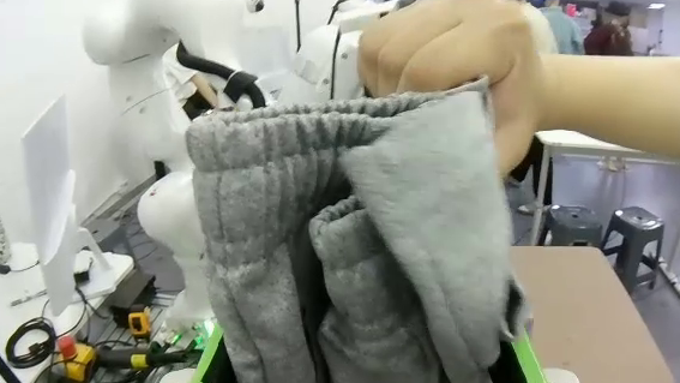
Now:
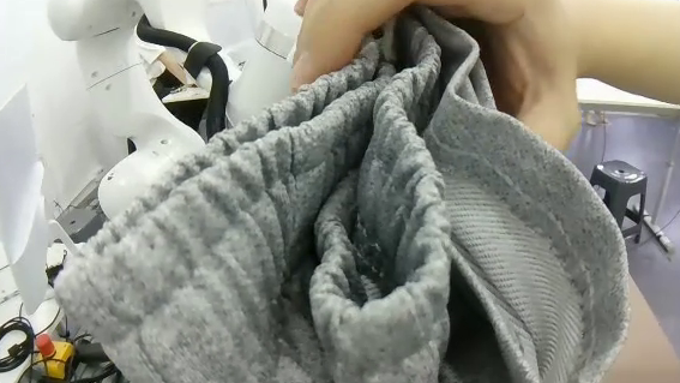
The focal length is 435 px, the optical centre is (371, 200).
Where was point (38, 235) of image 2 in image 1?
[69, 240]
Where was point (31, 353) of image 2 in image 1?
[52, 353]
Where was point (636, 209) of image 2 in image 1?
[652, 256]
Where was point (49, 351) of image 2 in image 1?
[71, 352]
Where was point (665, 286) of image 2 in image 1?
[676, 332]
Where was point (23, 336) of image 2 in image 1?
[44, 336]
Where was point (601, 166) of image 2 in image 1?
[620, 212]
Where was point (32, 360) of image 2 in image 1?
[53, 360]
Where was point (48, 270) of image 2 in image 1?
[76, 275]
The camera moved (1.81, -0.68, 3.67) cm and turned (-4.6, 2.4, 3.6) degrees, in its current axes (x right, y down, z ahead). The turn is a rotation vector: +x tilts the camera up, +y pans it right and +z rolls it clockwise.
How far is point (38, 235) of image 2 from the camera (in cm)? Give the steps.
In image 1: (69, 240)
Lens distortion: too large to triangulate
Estimated depth ≈ 72.4 cm
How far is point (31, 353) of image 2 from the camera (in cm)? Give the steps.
In image 1: (52, 353)
Lens distortion: too large to triangulate
Estimated depth ≈ 64.7 cm
